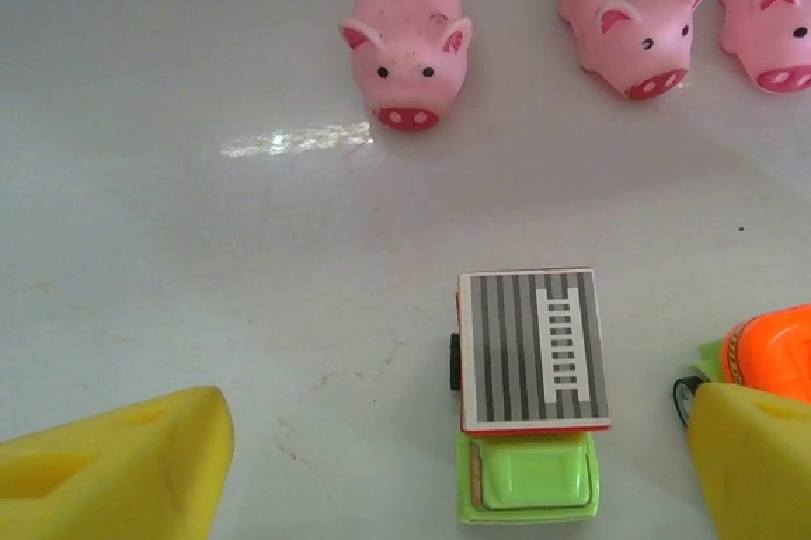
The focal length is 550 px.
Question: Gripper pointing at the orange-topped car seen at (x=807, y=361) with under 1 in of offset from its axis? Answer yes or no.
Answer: no

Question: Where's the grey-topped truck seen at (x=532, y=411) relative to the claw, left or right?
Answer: right

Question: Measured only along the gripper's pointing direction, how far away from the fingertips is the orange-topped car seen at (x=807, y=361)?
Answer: approx. 0.008 m

